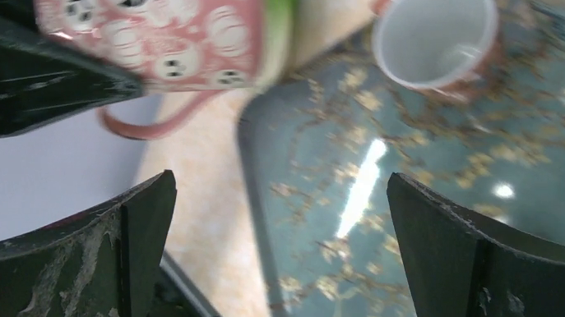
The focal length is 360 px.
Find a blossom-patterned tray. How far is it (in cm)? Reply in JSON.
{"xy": [527, 155], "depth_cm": 28.4}
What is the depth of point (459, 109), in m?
0.322
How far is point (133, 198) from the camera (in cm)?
10.9
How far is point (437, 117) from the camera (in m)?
0.334
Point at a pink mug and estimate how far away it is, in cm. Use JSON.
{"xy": [159, 13], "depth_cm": 19.2}
